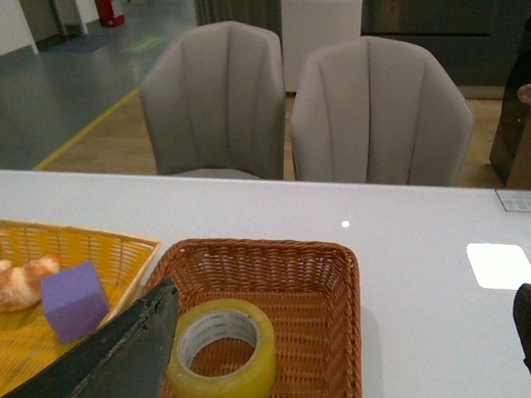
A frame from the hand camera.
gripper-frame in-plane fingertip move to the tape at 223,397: 9.0 centimetres to the left, 26.9 centimetres down
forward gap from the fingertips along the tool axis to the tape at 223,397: 15.5 centimetres
